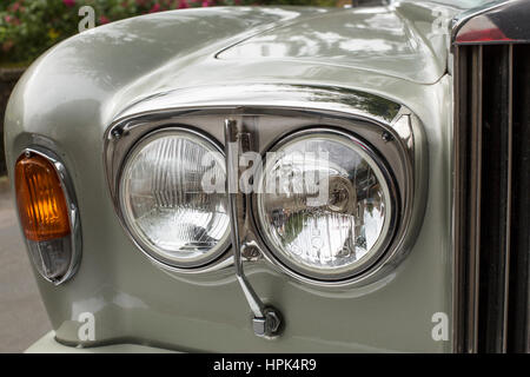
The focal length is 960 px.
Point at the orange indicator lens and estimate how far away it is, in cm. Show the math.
Position in the image: (40, 199)
Edge pixels: (30, 154), (50, 239)
Span in the image = sqrt((50 - 30)^2 + (239 - 154)^2) = 87 px
True span ≈ 9.8 cm
Distance from the camera = focal length * true span / span in the image = 960 * 9.8 / 87 = 108.1 cm
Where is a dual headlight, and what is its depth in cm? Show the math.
Position in the image: (278, 211)
Edge pixels: (118, 192), (393, 209)
Span in the image = sqrt((393 - 118)^2 + (209 - 192)^2) = 276 px
True span ≈ 28.1 cm
Distance from the camera = focal length * true span / span in the image = 960 * 28.1 / 276 = 97.7 cm
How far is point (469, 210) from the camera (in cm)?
88.7
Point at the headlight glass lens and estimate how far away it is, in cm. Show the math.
Position in the image: (324, 204)
Edge pixels: (309, 132), (339, 278)
Span in the image = sqrt((339 - 309)^2 + (278 - 132)^2) = 149 px
True span ≈ 14.9 cm
Distance from the camera = focal length * true span / span in the image = 960 * 14.9 / 149 = 96.0 cm
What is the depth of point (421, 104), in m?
0.949
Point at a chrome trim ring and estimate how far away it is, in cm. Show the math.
Position in the image: (286, 118)
Edge pixels: (112, 123), (428, 177)
Span in the image = sqrt((428 - 112)^2 + (177 - 123)^2) = 321 px
True span ≈ 31.9 cm
Distance from the camera = focal length * true span / span in the image = 960 * 31.9 / 321 = 95.4 cm
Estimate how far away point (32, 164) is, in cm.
106.7
